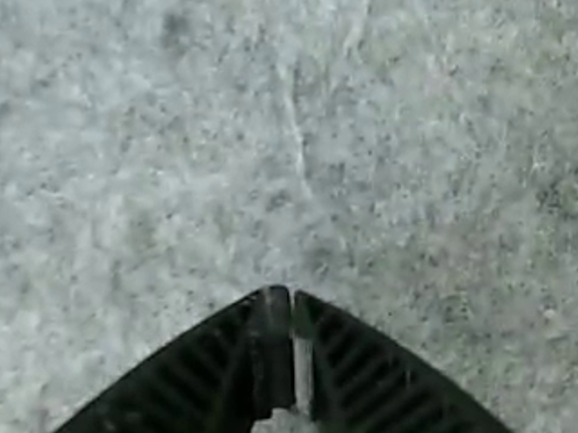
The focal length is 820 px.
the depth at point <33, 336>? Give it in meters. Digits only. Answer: 0.141
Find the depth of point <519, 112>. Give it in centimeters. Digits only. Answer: 14.6
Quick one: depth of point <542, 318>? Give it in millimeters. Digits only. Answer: 147
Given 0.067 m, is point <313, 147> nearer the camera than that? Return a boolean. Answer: false
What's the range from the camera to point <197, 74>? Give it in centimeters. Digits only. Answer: 14.1
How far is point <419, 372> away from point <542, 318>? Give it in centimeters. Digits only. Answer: 4.8
